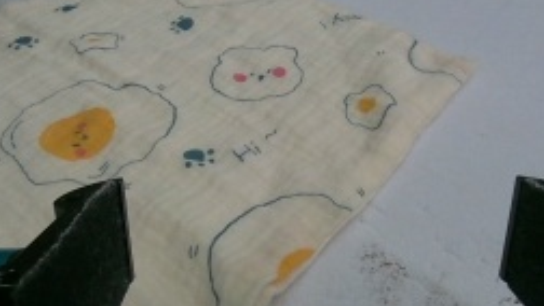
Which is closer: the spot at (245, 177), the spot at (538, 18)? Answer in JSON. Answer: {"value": "spot at (245, 177)"}
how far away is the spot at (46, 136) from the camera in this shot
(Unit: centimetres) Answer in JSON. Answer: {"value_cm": 23.1}
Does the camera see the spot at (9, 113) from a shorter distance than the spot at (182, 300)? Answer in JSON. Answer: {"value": false}
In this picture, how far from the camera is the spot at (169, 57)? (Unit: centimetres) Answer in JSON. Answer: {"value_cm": 27.7}
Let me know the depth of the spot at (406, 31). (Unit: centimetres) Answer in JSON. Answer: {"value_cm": 29.0}
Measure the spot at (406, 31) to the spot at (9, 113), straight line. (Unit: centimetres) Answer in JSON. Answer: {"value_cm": 23.0}
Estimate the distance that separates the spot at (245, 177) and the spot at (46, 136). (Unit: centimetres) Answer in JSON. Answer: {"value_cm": 10.4}
